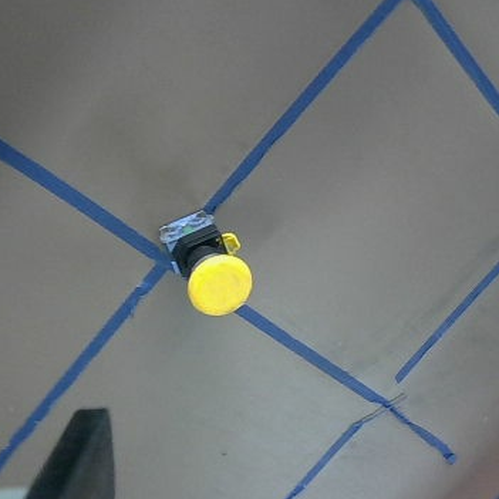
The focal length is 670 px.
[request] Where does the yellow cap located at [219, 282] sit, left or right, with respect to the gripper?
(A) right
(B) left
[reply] (B)
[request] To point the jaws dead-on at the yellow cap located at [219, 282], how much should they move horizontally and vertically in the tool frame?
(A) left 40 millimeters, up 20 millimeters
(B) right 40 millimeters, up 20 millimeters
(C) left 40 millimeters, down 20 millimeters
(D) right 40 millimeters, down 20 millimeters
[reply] (C)
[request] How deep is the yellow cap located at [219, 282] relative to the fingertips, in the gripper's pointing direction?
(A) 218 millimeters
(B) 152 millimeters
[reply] (A)
